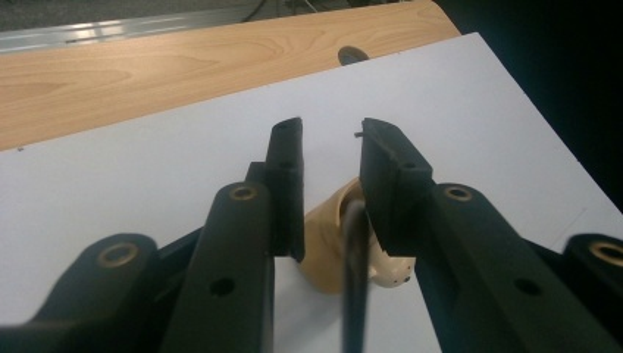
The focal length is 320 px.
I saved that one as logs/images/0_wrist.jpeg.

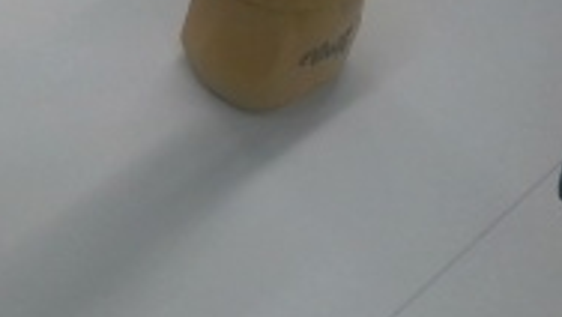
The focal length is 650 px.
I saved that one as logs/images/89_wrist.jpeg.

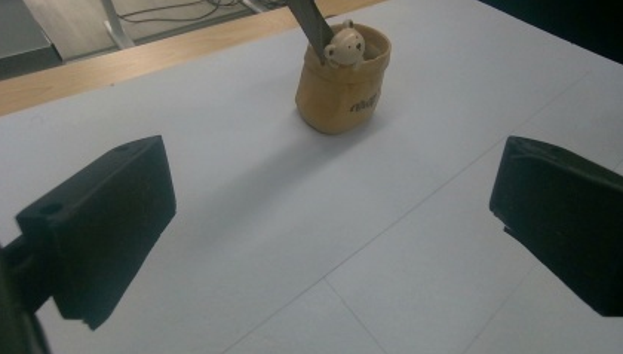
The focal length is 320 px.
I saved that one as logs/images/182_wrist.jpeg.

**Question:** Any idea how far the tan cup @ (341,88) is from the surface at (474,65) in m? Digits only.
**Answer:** 0.255

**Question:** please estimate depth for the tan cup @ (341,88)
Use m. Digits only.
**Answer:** 0.278

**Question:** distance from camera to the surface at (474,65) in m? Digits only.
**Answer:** 0.429

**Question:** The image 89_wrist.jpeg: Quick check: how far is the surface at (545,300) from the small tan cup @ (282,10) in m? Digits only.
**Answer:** 0.155

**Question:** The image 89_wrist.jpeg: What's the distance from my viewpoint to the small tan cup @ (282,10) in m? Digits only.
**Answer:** 0.262

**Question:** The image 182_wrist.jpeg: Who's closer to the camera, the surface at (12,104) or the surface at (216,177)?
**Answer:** surface at (216,177)

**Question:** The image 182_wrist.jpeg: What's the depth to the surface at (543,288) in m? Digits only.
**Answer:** 0.237

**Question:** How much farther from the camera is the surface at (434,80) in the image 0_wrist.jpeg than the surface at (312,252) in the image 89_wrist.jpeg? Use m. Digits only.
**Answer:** 0.154

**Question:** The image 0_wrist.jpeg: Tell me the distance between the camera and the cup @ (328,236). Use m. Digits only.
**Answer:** 0.205

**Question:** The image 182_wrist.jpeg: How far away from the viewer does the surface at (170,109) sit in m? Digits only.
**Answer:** 0.325

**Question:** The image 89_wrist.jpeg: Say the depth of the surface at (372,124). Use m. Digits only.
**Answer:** 0.316

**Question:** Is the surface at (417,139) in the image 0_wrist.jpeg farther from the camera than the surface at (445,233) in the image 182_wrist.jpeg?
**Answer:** yes

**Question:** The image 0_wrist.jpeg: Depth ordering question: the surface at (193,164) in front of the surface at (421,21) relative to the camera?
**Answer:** yes

